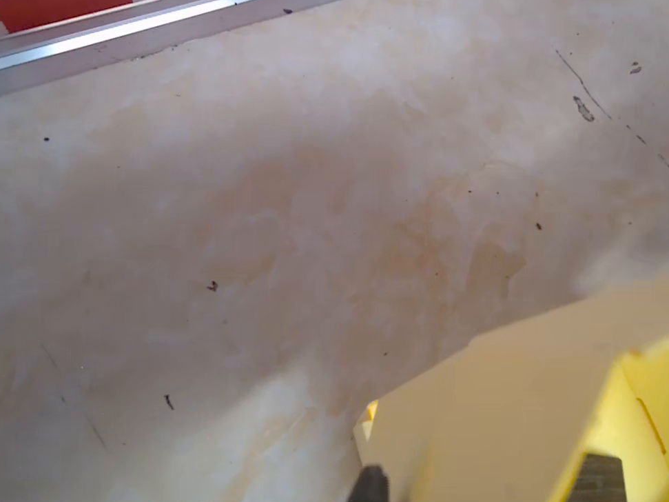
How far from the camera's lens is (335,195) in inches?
10.11

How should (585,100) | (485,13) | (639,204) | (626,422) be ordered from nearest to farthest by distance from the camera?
(626,422)
(639,204)
(585,100)
(485,13)

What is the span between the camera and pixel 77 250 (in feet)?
0.769

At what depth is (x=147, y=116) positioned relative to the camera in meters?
0.264

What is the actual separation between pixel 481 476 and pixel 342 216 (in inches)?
7.35

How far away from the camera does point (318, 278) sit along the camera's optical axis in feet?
0.781

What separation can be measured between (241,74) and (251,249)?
104 mm

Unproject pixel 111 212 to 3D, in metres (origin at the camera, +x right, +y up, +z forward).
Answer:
(-0.101, 0.018, 0.243)

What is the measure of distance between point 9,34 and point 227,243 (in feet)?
0.607

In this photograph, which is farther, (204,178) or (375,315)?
(204,178)

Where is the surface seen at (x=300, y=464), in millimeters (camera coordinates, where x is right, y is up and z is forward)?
(-12, -83, 206)

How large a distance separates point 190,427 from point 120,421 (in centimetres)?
2.6

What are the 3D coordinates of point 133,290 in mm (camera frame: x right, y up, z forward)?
(-86, -16, 229)

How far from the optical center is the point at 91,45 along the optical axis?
0.944 ft

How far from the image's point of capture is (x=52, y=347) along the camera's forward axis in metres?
0.218

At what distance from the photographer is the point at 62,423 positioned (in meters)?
0.207

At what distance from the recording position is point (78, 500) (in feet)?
0.650

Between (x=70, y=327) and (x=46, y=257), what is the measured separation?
33mm

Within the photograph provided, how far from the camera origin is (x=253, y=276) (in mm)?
236

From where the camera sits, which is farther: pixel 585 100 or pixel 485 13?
pixel 485 13

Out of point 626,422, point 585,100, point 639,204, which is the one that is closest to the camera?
point 626,422

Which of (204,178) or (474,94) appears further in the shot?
(474,94)

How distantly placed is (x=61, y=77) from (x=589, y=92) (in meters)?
0.328
